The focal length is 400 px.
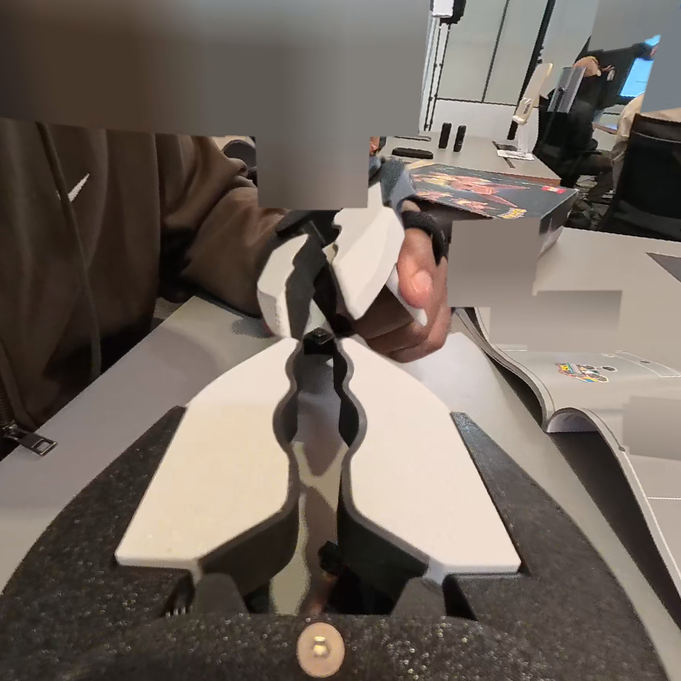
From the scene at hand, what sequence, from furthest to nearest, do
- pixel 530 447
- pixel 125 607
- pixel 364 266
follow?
pixel 530 447 > pixel 364 266 > pixel 125 607

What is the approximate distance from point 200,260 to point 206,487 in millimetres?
362

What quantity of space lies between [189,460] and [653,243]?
2.788 feet

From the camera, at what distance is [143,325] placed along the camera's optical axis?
349 millimetres

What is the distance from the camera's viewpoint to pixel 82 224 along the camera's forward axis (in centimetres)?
25.5

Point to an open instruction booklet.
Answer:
(619, 387)

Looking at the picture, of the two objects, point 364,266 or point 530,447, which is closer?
point 364,266

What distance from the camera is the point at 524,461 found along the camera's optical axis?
265mm

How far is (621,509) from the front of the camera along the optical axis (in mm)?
240

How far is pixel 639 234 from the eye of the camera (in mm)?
2070

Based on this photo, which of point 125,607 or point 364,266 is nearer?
point 125,607

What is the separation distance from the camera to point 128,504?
6.8 cm

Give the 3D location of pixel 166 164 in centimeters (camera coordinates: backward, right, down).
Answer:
(-34.9, -15.0, -14.8)

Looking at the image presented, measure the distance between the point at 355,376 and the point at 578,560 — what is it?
0.06m

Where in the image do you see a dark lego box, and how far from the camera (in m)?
(489, 195), 0.571 m

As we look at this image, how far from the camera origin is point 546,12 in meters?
2.84

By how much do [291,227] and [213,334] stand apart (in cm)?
16.2

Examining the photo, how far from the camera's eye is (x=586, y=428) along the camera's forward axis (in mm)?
292

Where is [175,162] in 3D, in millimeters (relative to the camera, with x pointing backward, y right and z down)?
(-351, -144, -150)
